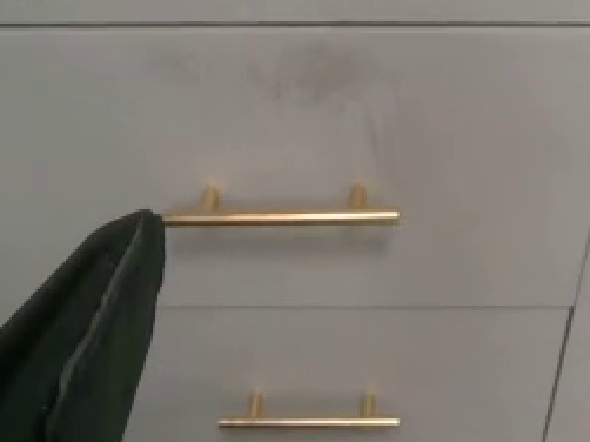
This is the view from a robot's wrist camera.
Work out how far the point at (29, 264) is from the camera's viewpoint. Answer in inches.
about 24.8in

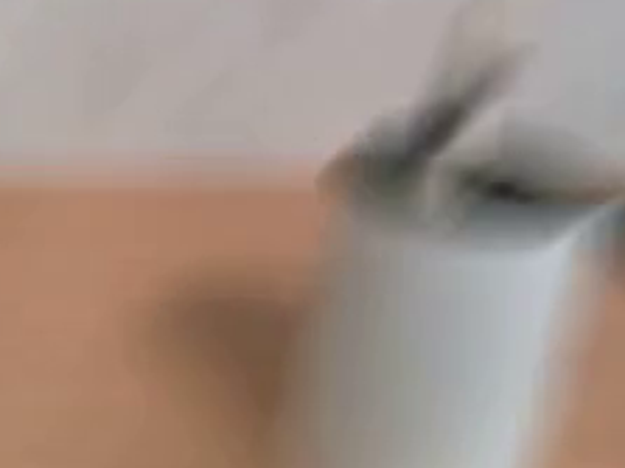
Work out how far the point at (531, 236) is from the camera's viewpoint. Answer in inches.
about 18.1in

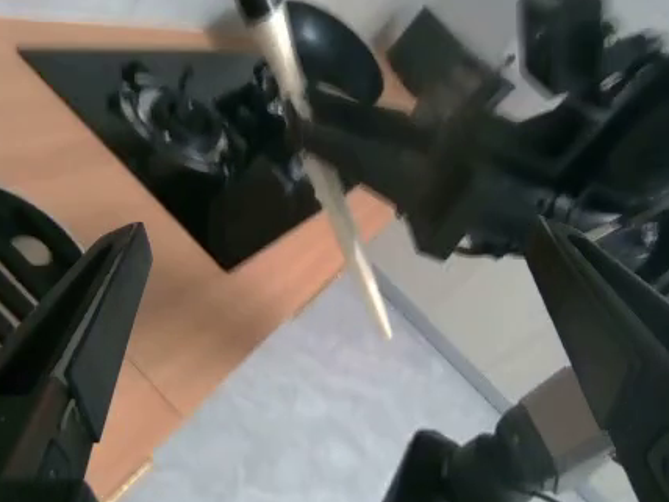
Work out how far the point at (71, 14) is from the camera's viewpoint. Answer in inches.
about 28.9in

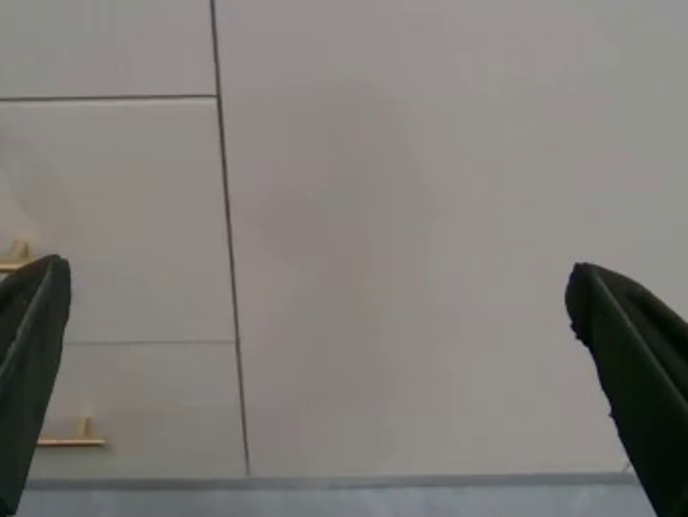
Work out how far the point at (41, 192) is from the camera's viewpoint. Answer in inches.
about 18.6in

